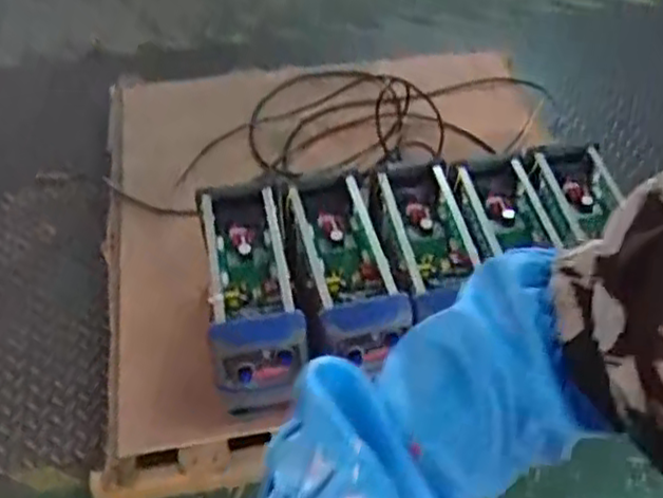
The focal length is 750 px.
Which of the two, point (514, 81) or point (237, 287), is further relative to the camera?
point (514, 81)

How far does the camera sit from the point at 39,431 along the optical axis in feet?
5.059

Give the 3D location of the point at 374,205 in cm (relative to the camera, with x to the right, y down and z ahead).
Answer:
(9.2, -9.3, 159.5)

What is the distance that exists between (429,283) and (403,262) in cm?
8.1

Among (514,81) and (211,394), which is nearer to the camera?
(211,394)

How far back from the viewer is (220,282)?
1370 mm

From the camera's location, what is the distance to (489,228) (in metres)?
1.415

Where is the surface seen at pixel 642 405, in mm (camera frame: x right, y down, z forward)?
(126, 63, 295)

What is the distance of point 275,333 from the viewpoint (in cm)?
125.8

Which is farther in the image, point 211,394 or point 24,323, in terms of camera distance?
point 24,323

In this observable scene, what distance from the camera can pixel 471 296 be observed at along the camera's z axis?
35.0 centimetres

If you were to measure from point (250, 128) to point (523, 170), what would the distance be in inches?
30.17

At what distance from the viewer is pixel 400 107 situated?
7.796 feet

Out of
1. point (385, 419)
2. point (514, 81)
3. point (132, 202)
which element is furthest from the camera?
point (514, 81)

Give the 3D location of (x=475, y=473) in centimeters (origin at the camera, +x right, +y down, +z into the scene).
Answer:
(6.5, 10.0, 33.2)

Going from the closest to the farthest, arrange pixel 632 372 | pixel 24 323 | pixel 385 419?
pixel 632 372
pixel 385 419
pixel 24 323

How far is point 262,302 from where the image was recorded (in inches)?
52.33

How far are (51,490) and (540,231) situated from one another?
3.539 ft

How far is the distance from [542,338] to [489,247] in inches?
43.74

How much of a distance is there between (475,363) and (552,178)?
136.4 cm

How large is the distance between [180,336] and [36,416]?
0.453m

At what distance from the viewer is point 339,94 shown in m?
2.512

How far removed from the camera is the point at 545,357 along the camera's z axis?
1.054ft
